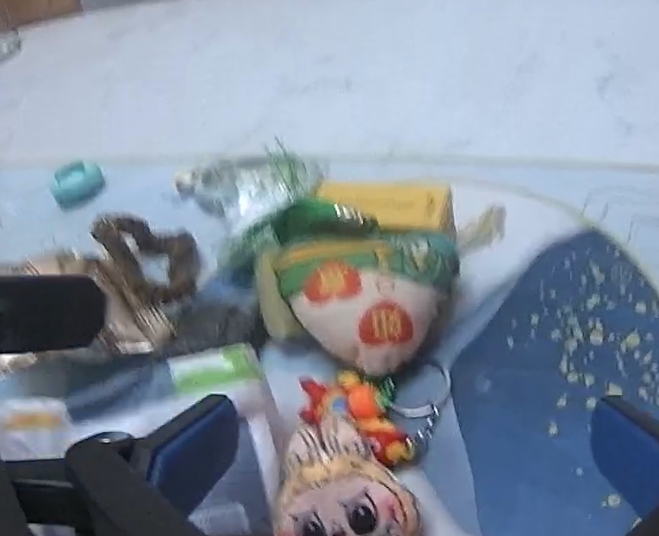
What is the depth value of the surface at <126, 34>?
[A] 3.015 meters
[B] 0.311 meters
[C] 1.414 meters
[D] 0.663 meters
D
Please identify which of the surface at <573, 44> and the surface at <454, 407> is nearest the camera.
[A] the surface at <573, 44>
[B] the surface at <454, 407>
B
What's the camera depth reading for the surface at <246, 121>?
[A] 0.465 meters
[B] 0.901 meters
A
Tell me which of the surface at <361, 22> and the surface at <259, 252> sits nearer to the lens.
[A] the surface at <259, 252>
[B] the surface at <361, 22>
A
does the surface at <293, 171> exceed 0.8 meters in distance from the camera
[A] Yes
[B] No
B
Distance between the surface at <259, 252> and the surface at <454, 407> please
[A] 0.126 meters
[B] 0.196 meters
A
